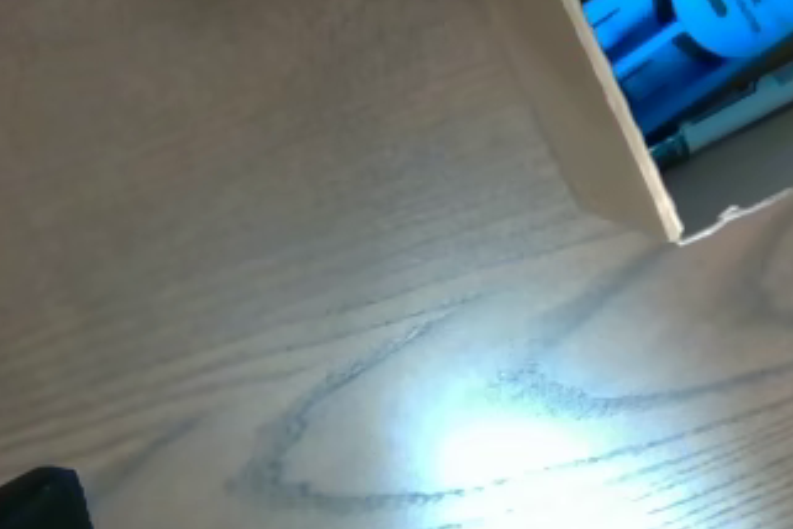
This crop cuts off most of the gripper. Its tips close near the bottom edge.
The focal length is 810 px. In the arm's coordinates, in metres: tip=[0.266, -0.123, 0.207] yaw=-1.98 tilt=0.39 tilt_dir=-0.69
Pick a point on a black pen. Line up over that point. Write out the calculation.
Black pen: pixel (779, 80)
Spot straight below the gripper: (385, 270)
Error right in the image: about 0.146 m
Error up in the image: about 0.074 m
Image right, in the arm's axes = (cos(yaw), sin(yaw)) = (cos(-1.98), sin(-1.98)) = (-0.398, -0.917)
Image up, in the arm's axes = (-sin(yaw), cos(yaw)) = (0.917, -0.398)
Move = error right * image right + error up * image up = 0.146 * (-0.398, -0.917) + 0.074 * (0.917, -0.398) = (0.010, -0.163) m
New position = tip + move = (0.266, -0.123) + (0.010, -0.163) = (0.276, -0.286) m
Length of the move = sqrt(0.010^2 + (-0.163)^2) = 0.163 m
Lined up to begin with (within 0.02 m)? 0.163 >= 0.02, so no
